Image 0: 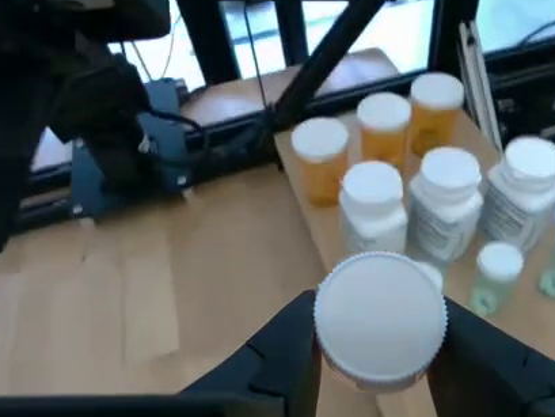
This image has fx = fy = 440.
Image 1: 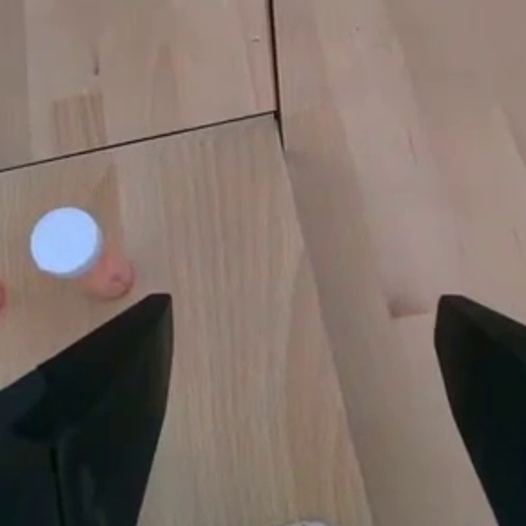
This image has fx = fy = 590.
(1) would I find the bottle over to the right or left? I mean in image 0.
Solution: right
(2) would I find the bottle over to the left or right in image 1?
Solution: left
